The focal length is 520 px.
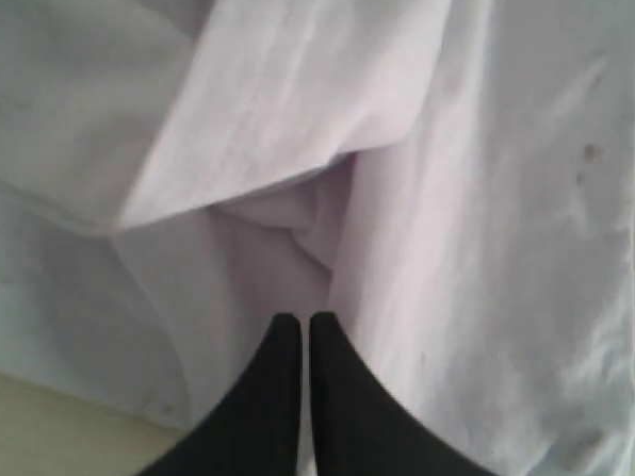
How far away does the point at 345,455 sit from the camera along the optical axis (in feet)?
0.22

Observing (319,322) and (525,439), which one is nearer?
(319,322)

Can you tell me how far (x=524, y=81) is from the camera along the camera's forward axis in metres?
0.19

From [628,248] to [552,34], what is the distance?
0.08m

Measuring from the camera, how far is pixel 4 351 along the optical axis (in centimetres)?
15.4

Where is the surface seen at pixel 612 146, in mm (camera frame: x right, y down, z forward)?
(110, -34, 198)

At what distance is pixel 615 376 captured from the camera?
194 millimetres

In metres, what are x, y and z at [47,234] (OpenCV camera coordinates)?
(-0.079, -0.001, 0.155)

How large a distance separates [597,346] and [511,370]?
3.4 cm

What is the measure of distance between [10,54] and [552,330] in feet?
0.64

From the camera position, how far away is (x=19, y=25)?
0.15m

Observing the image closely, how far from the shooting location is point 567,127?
198 mm

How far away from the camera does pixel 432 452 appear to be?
0.225 ft

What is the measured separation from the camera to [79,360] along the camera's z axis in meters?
0.16

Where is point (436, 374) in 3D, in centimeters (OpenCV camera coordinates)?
(4.0, 4.6, 18.0)

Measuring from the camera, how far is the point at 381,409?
80 mm

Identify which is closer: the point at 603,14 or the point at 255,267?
the point at 255,267

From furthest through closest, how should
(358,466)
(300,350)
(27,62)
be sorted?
(27,62), (300,350), (358,466)

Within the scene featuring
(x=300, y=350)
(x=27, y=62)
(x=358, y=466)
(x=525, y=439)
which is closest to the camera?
(x=358, y=466)

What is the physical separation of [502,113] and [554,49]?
0.03 meters

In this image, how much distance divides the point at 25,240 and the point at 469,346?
0.479 feet

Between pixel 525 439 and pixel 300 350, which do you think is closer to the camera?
pixel 300 350
